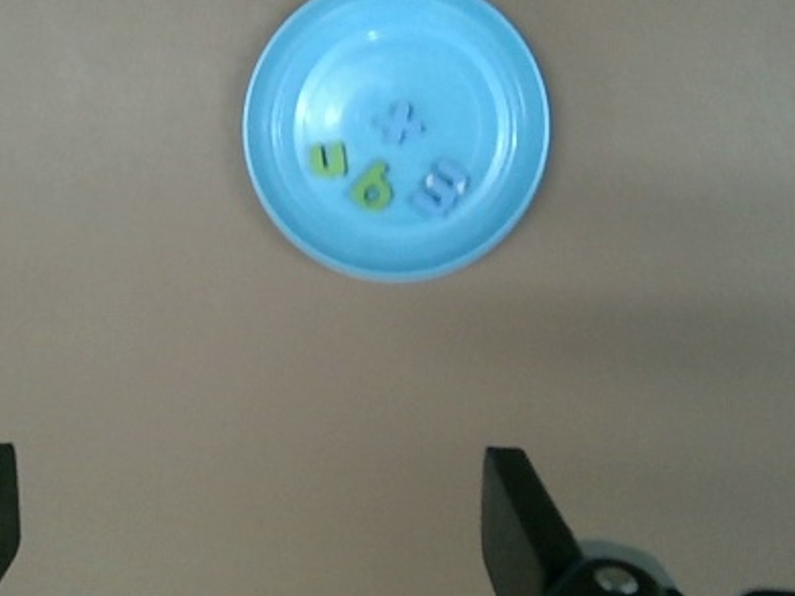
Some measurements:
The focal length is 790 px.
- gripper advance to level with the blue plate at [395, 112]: 14.9 in
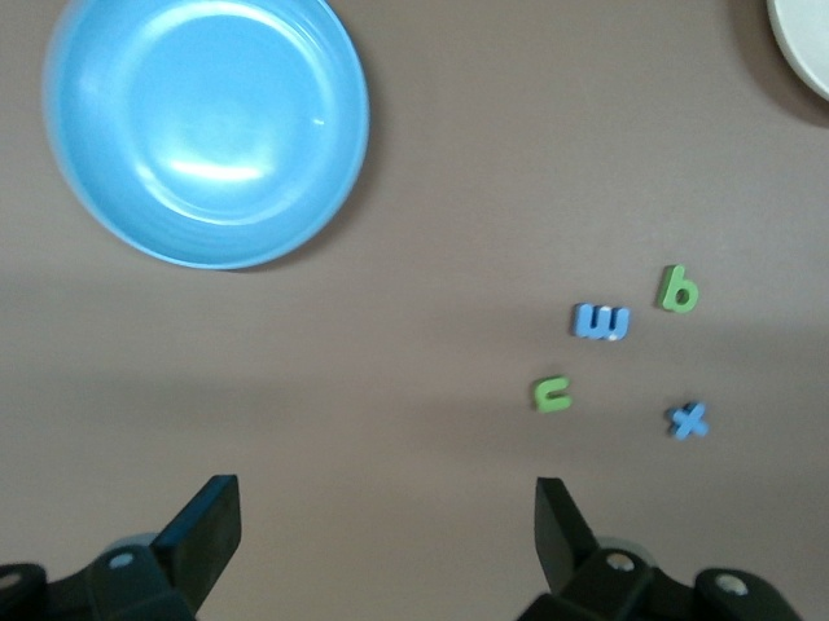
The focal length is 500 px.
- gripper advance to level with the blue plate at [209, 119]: 7.3 in
